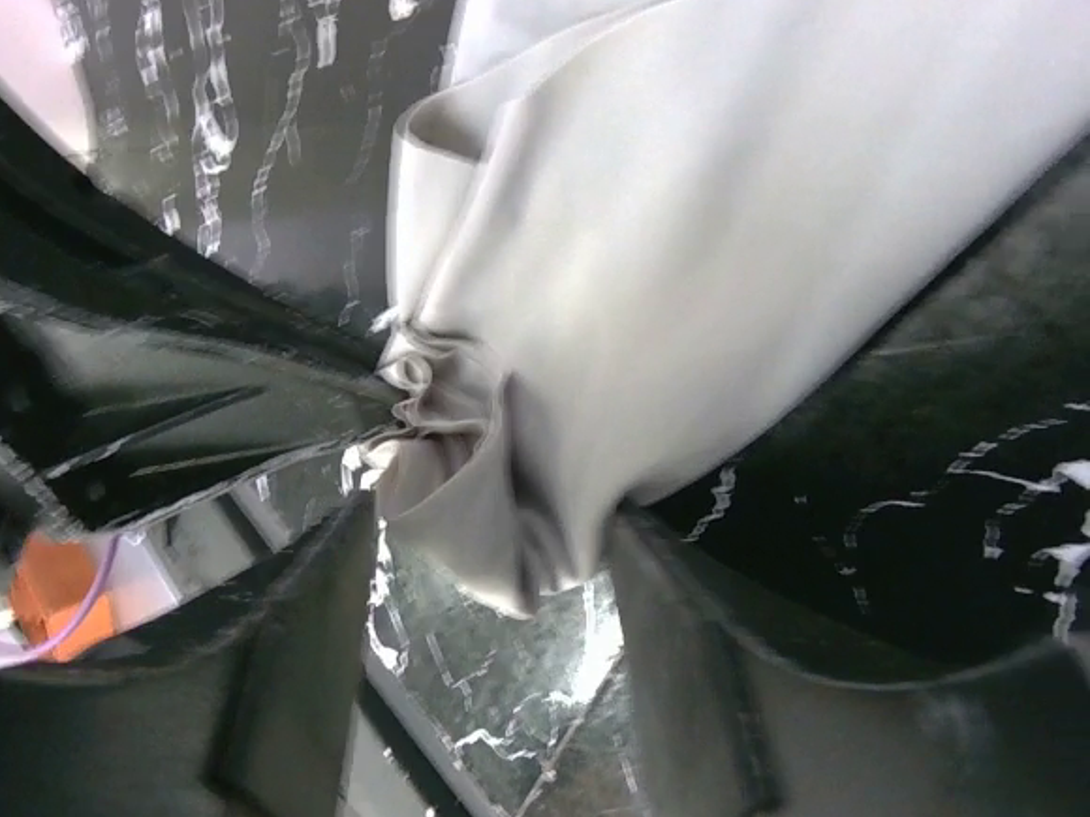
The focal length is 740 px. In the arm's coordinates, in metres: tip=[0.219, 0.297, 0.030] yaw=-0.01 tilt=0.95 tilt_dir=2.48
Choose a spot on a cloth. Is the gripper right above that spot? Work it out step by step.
Cloth: at (662, 213)
Going straight down, the gripper lands at: (487, 515)
Offset right in the picture ≈ 0.028 m
Offset up in the picture ≈ 0.060 m
Picture right, in the arm's axes = (cos(yaw), sin(yaw)) = (cos(-0.01), sin(-0.01)) = (1.000, -0.010)
Picture up, in the arm's axes = (-sin(yaw), cos(yaw)) = (0.010, 1.000)
Move = offset right × picture right + offset up × picture up = 0.028 × (1.000, -0.010) + 0.060 × (0.010, 1.000) = (0.029, 0.060) m
Target = tip + move = (0.219, 0.297) + (0.029, 0.060) = (0.248, 0.357) m
Distance to move = √(0.029² + 0.060²) = 0.067 m
Lined up (within 0.02 m)? 0.067 ≥ 0.02, so no
